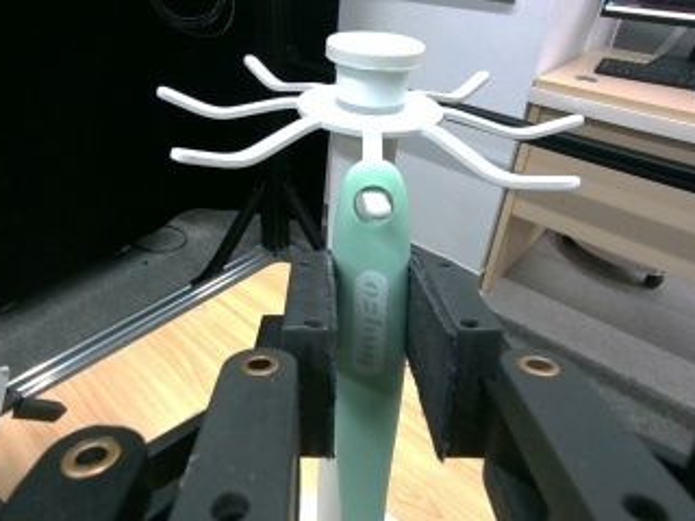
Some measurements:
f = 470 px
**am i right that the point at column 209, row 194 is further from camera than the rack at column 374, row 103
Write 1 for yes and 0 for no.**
1

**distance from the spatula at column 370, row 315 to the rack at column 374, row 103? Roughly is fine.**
58 millimeters

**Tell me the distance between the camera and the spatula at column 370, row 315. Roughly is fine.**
106 millimeters

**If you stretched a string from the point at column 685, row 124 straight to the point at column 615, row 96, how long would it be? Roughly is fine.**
164 millimeters

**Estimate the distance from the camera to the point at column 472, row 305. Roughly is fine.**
83 millimeters

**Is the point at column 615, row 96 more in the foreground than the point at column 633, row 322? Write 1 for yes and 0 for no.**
1

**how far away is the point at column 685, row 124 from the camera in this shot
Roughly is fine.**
1087 millimeters

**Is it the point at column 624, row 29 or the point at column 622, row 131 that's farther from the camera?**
The point at column 624, row 29

